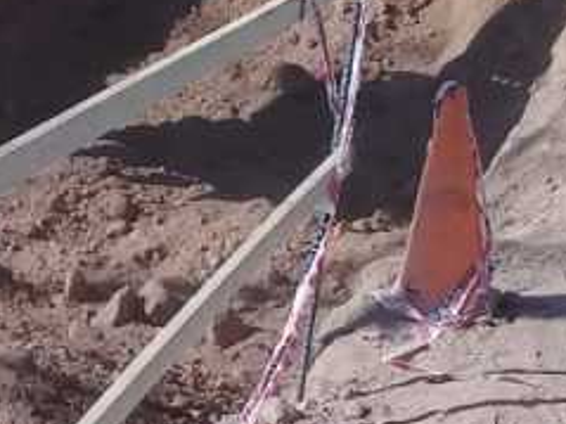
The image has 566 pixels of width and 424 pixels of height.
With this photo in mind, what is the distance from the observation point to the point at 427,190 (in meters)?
6.04

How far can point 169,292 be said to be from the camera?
766cm

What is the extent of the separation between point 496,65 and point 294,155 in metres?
1.36

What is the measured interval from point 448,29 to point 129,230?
3147 mm

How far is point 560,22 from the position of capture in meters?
10.6

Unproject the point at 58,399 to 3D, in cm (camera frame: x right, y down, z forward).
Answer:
(-79, 66, 639)

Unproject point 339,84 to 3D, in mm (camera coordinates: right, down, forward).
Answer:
(313, -712, 10117)

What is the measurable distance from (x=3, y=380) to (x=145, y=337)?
106 cm

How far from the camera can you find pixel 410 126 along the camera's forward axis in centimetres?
1029

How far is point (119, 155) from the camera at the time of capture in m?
9.83

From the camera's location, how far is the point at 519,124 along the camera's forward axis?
375 inches

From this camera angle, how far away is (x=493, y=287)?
6503 millimetres

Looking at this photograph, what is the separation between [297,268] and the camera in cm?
807

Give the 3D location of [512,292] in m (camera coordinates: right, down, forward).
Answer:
(0.80, 0.28, 6.46)

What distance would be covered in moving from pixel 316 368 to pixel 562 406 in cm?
91

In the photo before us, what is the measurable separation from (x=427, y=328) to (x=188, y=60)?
1.57m

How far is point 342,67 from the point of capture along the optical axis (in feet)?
35.6

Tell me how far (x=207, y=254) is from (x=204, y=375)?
156 cm
